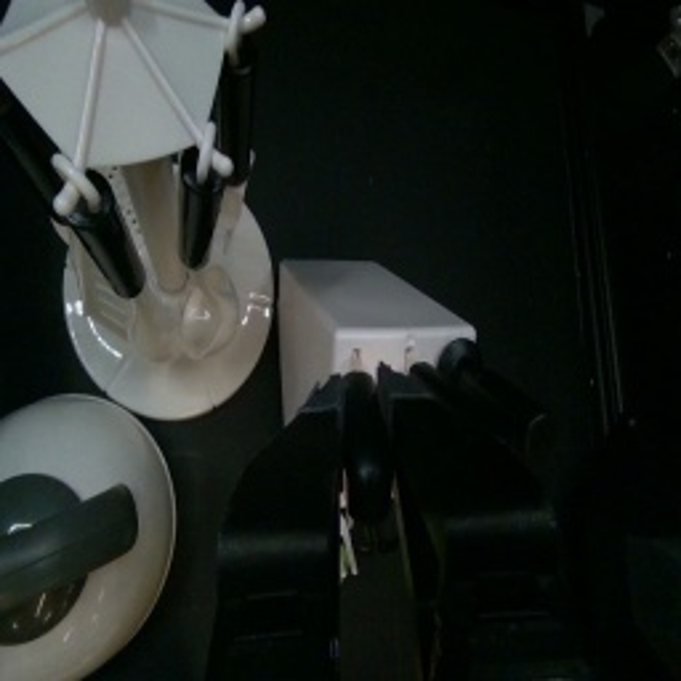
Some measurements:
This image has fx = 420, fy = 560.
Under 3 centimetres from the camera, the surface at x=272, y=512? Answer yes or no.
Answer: No.
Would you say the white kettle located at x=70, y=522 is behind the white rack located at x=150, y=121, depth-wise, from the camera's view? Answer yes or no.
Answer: Yes.
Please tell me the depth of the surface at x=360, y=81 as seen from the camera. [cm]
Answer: Around 35.7 centimetres.
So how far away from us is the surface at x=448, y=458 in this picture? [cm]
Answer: Around 8.7 centimetres.
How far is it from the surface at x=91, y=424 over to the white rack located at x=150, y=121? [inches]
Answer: Around 6.6 inches.
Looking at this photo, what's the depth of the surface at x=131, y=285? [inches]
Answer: Around 6.0 inches.
